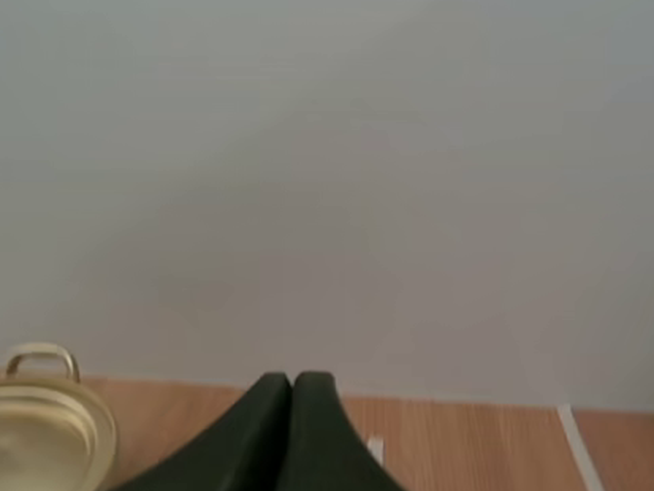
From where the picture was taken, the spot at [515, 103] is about 18 in away.
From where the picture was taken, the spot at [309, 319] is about 21 in away.
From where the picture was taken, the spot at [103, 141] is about 19 in away.
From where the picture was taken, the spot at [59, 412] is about 16 in away.
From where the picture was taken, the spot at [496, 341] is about 20 in away.
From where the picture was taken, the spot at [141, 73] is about 19 in away.
